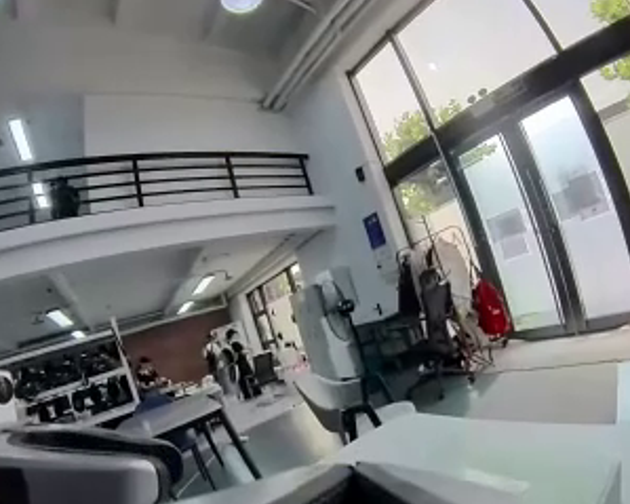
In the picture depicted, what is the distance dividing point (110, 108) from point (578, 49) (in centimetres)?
551.4

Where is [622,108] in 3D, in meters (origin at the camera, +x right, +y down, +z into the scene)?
(2.686, -1.431, 2.030)

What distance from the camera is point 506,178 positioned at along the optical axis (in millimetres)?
3067

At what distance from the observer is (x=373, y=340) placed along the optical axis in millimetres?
4248

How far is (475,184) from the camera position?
3.388 meters

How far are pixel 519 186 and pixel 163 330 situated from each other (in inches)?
270.76

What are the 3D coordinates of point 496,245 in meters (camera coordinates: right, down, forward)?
(2.023, -0.120, 3.235)

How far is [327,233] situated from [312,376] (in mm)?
3637

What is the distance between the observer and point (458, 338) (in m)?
2.669

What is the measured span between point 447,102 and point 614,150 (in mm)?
1944

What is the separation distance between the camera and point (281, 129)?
535.3 cm

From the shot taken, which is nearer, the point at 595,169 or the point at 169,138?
the point at 595,169

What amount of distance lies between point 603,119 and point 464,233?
190.5 centimetres

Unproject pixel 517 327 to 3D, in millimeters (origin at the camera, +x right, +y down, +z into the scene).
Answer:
(2281, 806, 3068)

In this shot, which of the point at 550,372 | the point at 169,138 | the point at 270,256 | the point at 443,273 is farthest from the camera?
the point at 270,256

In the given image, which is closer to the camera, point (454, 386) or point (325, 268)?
point (454, 386)

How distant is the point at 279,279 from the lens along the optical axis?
6.199 m

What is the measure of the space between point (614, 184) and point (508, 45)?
1.835m

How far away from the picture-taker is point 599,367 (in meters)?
1.705

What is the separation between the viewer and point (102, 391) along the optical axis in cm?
315.7

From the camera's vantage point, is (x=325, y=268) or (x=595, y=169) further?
(x=325, y=268)

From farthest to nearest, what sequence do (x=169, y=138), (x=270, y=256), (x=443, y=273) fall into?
(x=270, y=256), (x=169, y=138), (x=443, y=273)

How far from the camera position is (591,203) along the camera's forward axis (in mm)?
2390
